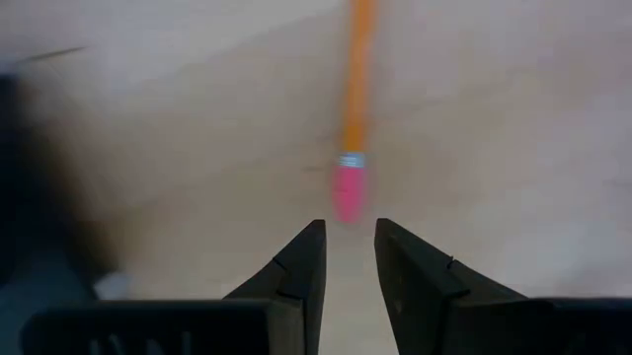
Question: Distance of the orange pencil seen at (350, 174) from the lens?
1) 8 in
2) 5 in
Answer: 2) 5 in

